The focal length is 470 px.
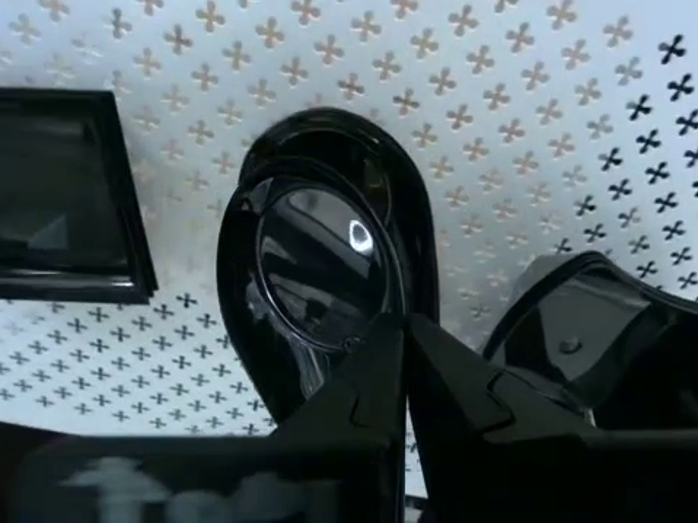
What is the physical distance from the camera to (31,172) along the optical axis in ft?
0.45

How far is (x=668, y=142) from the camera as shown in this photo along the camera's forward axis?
0.13 metres

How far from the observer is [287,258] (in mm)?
131

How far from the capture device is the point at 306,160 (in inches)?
4.81

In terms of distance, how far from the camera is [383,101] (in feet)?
0.43

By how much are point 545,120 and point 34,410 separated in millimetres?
236

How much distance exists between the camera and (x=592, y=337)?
0.533ft

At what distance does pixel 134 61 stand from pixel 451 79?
0.09 meters

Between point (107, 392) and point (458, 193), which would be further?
point (107, 392)

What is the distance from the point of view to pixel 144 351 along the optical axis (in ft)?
0.63

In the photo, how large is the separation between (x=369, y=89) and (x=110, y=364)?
0.497 ft

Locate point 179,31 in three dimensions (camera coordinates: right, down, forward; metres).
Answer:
(-0.045, -0.061, 0.126)

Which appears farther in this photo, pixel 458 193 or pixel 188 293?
pixel 188 293

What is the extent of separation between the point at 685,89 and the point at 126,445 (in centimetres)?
15.4

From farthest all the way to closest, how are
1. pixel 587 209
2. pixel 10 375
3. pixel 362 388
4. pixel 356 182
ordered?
pixel 10 375 → pixel 587 209 → pixel 356 182 → pixel 362 388

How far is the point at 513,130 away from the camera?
0.441ft

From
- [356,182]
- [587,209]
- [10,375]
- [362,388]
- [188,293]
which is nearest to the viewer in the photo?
[362,388]

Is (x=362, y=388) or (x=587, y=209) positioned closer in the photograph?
(x=362, y=388)

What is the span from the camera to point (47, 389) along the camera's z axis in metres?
0.20

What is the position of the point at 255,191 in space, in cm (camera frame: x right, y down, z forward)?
(-2.5, -1.9, 12.8)

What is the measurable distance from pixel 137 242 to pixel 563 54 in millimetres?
134

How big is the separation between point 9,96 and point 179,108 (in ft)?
0.14

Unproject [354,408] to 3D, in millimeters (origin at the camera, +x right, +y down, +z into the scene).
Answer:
(1, 20, 63)
